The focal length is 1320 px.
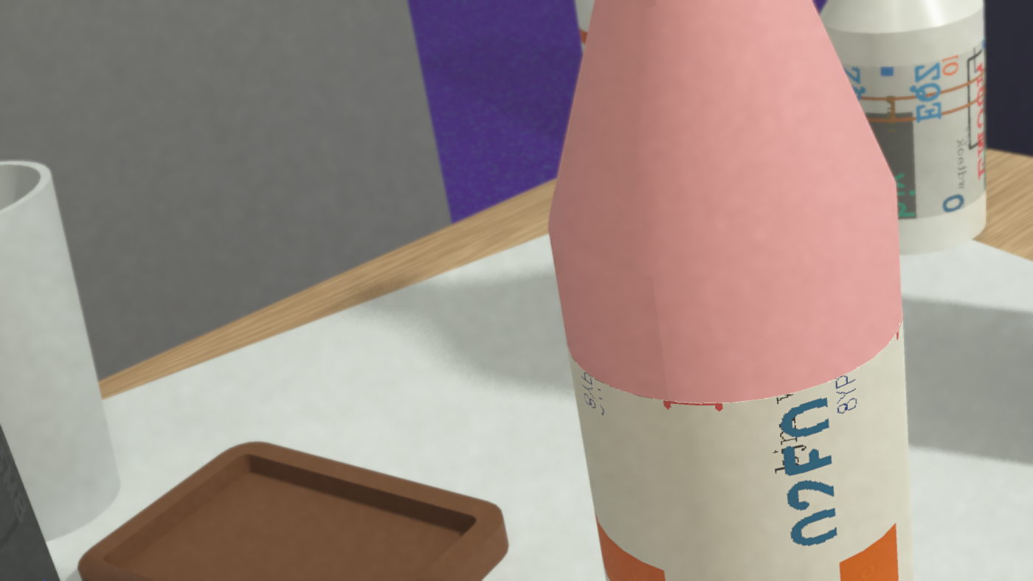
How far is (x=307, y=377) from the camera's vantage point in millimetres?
499

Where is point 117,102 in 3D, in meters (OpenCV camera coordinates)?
(-0.253, -0.120, 0.841)

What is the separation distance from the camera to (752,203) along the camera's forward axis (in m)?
0.202

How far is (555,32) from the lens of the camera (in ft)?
12.223

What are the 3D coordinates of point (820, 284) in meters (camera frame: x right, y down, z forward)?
(0.047, -0.001, 0.207)

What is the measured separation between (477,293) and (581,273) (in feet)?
1.064

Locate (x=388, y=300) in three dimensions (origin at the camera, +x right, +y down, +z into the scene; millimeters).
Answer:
(-53, 4, 549)

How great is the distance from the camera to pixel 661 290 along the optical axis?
0.682 feet

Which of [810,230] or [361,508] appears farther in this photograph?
[361,508]

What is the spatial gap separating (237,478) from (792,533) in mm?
252

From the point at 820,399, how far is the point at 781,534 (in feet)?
0.084

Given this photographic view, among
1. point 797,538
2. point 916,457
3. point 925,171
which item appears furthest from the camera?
point 925,171

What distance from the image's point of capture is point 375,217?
3.228ft

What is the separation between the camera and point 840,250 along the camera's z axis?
20.7 centimetres

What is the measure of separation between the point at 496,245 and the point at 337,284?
2.84 inches

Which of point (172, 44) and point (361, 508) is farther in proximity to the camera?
point (172, 44)

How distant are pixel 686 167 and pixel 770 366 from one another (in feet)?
0.115

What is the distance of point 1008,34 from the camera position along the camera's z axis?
1.727m

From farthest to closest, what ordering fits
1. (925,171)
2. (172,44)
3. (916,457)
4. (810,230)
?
(172,44) > (925,171) > (916,457) > (810,230)

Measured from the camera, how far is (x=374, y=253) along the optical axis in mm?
991

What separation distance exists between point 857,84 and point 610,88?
304 millimetres

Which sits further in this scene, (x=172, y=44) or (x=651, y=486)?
(x=172, y=44)

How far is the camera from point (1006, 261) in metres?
0.491
